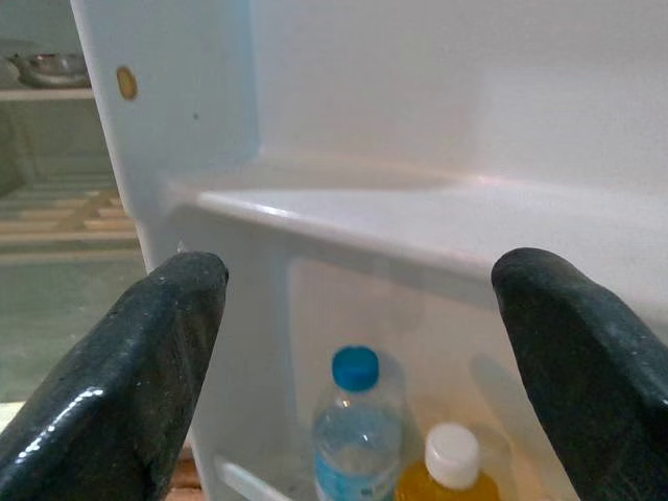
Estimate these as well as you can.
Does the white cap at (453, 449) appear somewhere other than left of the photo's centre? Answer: Yes.
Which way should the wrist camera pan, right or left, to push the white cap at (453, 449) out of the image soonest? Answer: Left.
